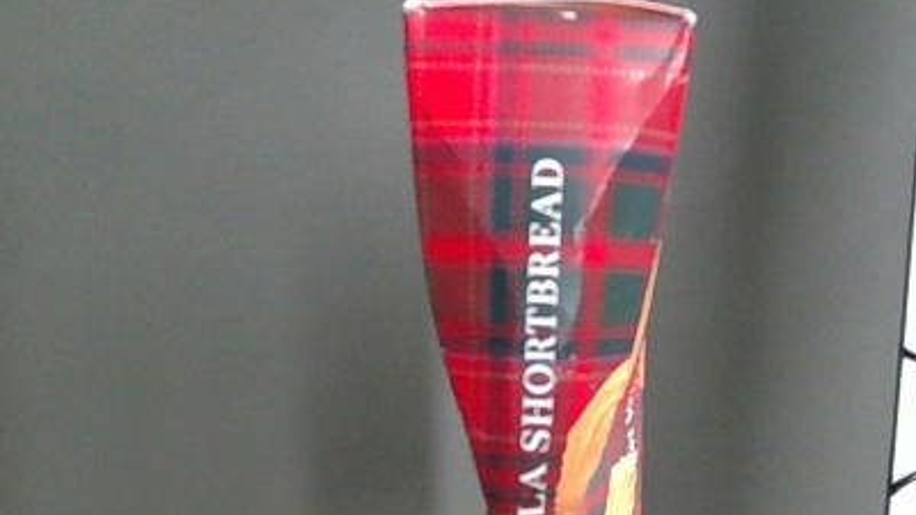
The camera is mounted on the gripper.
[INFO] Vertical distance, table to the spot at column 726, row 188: 0.0 inches.
